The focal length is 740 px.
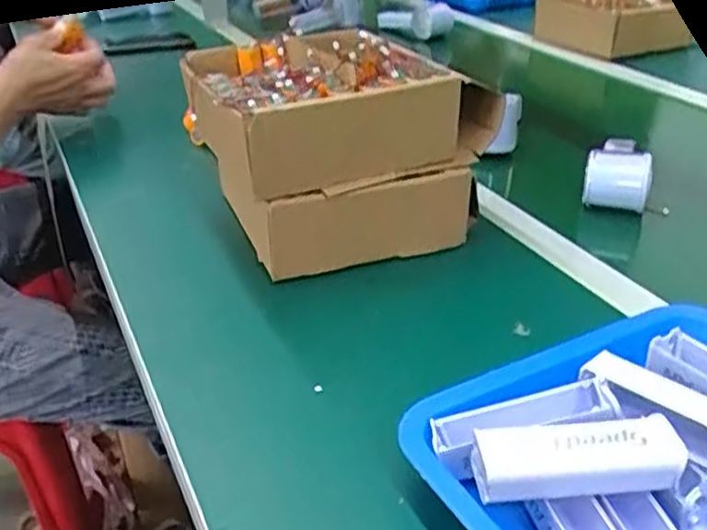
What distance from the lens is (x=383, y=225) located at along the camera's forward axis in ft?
2.110

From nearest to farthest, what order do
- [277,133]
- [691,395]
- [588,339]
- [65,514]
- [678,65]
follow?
[691,395]
[588,339]
[277,133]
[65,514]
[678,65]

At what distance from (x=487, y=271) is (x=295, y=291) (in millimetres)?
187

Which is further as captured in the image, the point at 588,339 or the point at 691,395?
the point at 588,339

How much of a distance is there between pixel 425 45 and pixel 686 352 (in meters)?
1.149

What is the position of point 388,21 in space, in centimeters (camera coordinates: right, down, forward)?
(7.4, -52.0, 157.6)

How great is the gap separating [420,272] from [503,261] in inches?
3.25

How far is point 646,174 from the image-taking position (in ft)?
2.429

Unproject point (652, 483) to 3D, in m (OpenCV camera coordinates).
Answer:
(0.151, 0.110, 0.373)

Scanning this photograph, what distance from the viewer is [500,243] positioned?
2.297 ft

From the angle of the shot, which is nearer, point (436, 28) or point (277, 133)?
point (277, 133)

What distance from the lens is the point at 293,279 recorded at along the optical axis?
0.640 m

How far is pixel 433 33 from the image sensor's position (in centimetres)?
147.4

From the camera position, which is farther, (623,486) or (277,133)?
(277,133)

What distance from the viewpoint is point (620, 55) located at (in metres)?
1.303

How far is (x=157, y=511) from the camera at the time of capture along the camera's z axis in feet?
4.237

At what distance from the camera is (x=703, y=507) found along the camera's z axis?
38.6 centimetres

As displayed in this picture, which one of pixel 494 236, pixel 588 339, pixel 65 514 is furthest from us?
pixel 65 514

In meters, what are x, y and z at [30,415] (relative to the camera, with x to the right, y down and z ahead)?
(-0.409, 0.191, 0.936)

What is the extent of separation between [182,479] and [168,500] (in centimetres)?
18.3

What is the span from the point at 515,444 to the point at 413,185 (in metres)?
0.313

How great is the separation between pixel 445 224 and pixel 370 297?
0.320 ft

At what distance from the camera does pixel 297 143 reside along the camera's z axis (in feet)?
1.846
